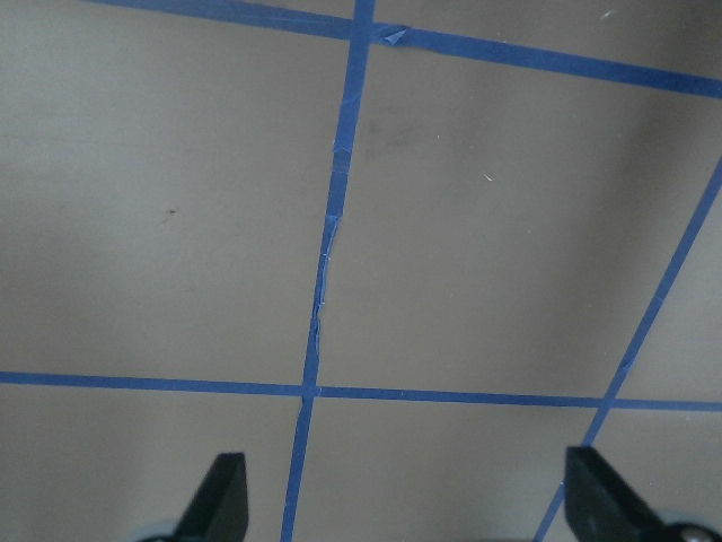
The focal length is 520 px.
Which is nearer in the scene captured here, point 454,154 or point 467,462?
point 454,154

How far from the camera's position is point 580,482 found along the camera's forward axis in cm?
13.4

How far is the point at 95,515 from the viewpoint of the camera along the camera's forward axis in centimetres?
41.1

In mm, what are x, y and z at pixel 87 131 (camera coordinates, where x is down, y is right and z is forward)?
(-74, -143, 271)

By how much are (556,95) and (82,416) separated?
14.45 inches

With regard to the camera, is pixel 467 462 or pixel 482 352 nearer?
pixel 482 352

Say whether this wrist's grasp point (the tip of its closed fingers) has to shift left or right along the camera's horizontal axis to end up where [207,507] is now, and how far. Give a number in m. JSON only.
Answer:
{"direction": "left", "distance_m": 0.047}

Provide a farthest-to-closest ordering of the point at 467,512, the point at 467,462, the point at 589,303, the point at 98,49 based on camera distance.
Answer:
the point at 467,512 > the point at 467,462 > the point at 589,303 > the point at 98,49

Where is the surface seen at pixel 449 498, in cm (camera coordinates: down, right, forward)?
(19.3, 7.5, 44.8)

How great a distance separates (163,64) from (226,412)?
9.18 inches

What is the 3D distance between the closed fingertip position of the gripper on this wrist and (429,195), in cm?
18.4

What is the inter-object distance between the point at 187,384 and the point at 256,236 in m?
0.123

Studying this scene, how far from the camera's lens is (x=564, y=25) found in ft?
0.889

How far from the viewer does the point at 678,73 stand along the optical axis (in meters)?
0.290

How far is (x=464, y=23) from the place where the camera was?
265 millimetres

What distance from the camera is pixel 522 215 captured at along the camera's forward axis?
32.3 cm

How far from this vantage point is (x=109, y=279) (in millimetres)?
314

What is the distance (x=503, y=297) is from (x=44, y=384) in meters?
0.311

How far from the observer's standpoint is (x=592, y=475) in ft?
0.419

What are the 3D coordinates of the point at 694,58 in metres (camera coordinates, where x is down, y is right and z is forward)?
(-0.119, 0.183, 0.286)

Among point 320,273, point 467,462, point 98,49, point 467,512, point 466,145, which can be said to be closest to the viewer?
point 98,49

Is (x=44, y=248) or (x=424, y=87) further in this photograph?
(x=44, y=248)

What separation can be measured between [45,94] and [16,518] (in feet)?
1.096

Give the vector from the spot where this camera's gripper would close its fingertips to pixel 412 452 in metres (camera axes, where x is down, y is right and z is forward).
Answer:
(0.084, 0.027, 0.255)

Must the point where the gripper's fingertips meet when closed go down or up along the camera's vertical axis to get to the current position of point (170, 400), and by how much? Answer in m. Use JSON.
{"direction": "down", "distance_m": 0.030}

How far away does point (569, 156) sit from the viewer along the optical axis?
30.7 centimetres

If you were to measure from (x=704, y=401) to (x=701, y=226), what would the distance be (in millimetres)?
168
